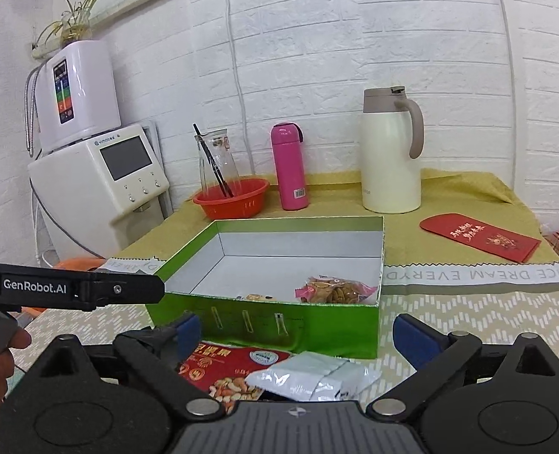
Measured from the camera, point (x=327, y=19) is 625 mm away.
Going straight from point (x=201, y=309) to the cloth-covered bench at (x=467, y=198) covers 622 mm.
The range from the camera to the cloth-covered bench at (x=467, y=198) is 639 mm.
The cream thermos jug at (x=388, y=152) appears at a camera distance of 596 mm.
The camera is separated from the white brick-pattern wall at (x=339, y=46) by 645 mm.
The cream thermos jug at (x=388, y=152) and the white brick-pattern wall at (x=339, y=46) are 291 mm apart.
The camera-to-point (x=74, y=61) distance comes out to 638 mm.
